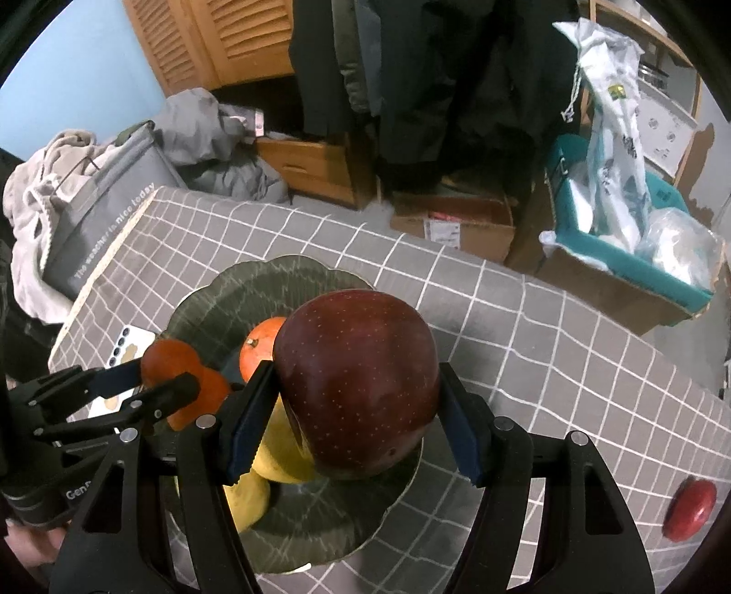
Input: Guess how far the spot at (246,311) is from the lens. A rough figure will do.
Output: approximately 26 cm
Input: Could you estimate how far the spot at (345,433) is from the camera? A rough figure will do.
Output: approximately 8 cm
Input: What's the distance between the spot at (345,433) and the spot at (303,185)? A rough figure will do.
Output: approximately 82 cm
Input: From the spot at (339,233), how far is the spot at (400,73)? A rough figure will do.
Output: approximately 25 cm
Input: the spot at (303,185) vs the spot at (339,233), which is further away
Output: the spot at (303,185)
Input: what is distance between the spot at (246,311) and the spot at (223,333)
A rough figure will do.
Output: approximately 3 cm
